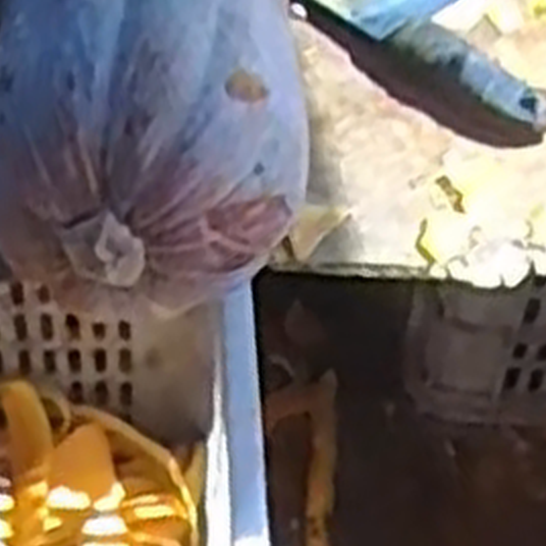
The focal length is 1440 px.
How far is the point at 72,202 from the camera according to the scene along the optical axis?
2.039 ft

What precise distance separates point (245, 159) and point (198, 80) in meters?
0.040

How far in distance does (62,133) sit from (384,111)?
0.254 m

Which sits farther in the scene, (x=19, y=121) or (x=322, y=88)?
(x=322, y=88)

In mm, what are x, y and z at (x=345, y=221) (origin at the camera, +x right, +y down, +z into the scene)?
(38, -28, 773)

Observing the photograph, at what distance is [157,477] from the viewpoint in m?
0.874

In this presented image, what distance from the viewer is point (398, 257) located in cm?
76.8

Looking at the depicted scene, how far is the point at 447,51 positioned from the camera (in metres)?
0.808

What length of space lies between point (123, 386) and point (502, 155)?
0.897 feet

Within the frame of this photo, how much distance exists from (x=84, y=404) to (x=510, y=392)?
0.936 feet

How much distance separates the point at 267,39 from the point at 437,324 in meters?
0.319

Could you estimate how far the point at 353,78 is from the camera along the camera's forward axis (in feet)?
2.707

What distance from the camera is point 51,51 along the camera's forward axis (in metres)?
0.632

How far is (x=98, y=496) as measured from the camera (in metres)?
0.858

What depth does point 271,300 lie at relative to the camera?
3.397 feet

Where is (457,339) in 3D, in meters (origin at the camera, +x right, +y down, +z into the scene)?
(0.118, 0.042, 0.944)

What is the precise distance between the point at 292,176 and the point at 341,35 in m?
0.212

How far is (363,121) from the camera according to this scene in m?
0.809

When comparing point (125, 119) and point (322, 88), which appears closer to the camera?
point (125, 119)

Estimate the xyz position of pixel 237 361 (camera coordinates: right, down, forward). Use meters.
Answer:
(-0.018, 0.044, 0.724)
